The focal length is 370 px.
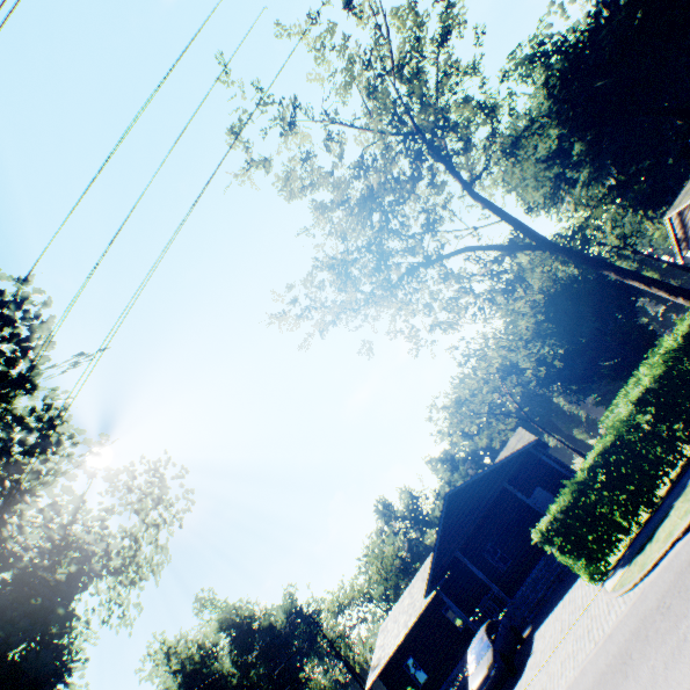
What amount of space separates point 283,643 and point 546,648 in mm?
76199

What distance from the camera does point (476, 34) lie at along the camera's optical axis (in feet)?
53.3

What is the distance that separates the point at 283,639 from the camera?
230 ft

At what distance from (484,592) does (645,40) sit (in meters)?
60.2

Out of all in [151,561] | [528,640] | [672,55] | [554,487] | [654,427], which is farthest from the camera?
[672,55]

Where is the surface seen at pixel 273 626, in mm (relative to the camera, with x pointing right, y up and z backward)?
(-13831, -54085, -70133)

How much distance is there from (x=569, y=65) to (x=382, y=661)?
70982 millimetres

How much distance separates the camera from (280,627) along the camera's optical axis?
72.5m

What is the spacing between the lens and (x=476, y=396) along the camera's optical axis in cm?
6506

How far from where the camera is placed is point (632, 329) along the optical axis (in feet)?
159

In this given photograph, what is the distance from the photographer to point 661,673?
5.93 m

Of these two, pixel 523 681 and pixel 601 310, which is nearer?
pixel 523 681

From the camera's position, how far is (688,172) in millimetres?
53699

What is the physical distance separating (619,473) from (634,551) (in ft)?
8.55

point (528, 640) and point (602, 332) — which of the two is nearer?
point (528, 640)

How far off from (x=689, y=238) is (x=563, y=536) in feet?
103

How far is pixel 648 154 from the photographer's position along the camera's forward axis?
164ft

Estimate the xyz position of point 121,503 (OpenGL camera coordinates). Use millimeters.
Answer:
(-9130, -6481, -14844)

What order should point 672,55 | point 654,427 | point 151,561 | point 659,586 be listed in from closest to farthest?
point 659,586
point 654,427
point 151,561
point 672,55

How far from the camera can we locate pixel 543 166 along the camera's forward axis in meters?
51.9

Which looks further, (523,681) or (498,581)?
(498,581)

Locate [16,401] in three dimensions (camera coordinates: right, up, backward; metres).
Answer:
(-8.27, -1.44, -9.16)

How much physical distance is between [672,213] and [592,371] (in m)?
29.3
